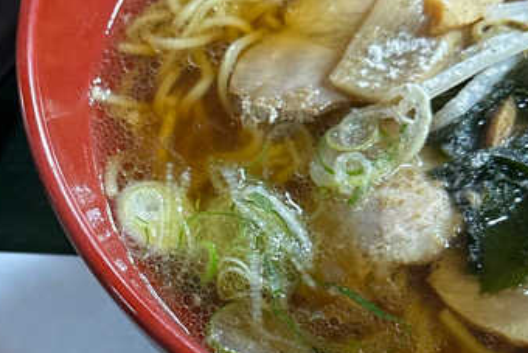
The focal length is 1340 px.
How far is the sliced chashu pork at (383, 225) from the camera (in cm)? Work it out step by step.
Endpoints: (335, 245), (448, 193)
Real span ≈ 3.1 cm
Span in the image = √((448 - 335)² + (245 - 193)²) = 124 px
Depth = focal length · real span / span in the image = 1340 · 3.1 / 124 = 33.5 cm
